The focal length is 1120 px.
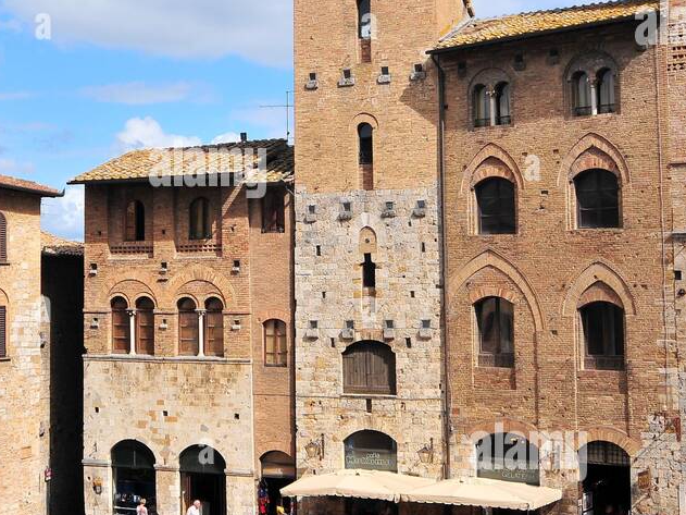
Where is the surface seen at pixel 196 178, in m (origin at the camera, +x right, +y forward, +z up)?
(-4.34, 33.03, 2.35)

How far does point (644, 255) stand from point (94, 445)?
664 inches

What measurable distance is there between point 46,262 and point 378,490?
1480 cm

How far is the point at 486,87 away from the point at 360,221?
4.95 m

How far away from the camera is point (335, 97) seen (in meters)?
32.0

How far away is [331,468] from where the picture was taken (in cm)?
3139

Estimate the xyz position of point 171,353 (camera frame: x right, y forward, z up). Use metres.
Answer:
(-5.11, 33.24, -2.85)

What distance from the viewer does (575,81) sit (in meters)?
29.1

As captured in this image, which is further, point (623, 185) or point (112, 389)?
point (112, 389)

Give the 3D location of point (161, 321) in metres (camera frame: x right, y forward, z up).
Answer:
(-5.42, 33.30, -1.92)

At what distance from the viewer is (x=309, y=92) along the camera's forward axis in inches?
1274

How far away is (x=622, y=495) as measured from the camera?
94.1 feet

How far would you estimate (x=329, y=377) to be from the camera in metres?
31.6

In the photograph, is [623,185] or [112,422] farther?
[112,422]

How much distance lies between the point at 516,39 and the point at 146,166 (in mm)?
11812

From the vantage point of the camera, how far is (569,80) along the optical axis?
29.0m

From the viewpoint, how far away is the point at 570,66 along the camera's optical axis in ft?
95.1

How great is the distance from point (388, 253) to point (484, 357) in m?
3.79

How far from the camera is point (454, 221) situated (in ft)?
100

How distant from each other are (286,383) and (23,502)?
800cm
